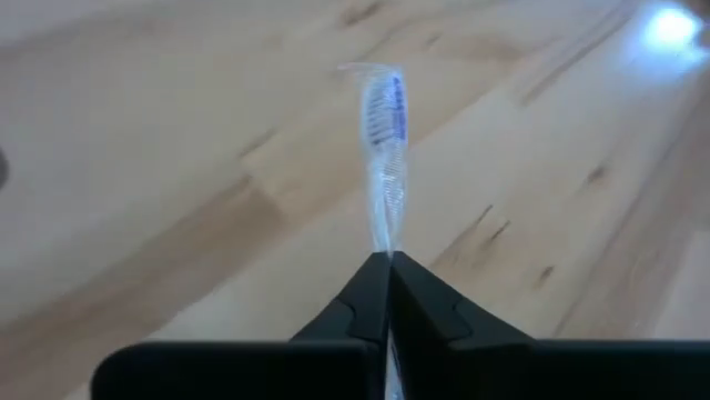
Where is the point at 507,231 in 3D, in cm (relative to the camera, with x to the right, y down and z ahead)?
(6.7, 1.2, 15.9)

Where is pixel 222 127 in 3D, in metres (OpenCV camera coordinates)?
(-0.055, -0.031, 0.147)

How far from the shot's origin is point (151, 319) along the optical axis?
0.361 ft

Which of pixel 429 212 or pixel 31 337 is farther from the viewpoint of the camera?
pixel 429 212

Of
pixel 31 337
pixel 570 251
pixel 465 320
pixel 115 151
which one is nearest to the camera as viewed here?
pixel 465 320

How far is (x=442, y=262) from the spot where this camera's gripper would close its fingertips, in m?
0.042

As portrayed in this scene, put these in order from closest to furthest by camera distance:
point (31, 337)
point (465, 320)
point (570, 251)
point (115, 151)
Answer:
point (465, 320) → point (31, 337) → point (115, 151) → point (570, 251)

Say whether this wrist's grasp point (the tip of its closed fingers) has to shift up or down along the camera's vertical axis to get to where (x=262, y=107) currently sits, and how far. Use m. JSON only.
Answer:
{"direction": "up", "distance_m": 0.061}

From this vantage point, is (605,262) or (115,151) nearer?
(115,151)

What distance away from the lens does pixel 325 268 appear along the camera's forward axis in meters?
0.131

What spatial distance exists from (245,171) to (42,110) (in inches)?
3.00

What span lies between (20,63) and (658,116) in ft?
1.112

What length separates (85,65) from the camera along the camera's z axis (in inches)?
5.67

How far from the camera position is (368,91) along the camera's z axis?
0.176 m

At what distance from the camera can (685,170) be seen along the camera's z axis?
0.694 feet

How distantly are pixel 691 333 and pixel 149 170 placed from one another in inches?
9.35

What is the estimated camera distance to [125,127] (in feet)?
0.447

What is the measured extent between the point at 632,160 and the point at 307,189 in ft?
0.619

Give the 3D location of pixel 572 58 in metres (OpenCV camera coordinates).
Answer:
(0.144, -0.096, 0.237)

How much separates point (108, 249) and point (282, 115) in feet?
0.272

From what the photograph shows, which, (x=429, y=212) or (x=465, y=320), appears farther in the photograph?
(x=429, y=212)

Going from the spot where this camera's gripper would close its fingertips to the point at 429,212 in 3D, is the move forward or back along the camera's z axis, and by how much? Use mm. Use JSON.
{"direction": "forward", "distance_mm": 44}

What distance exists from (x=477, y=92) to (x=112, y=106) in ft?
0.567

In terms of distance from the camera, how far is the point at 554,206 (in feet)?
0.566

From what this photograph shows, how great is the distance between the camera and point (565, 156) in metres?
0.191

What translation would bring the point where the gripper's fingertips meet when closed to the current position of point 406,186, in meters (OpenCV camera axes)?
(0.011, -0.027, 0.047)

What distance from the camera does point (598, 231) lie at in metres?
0.172
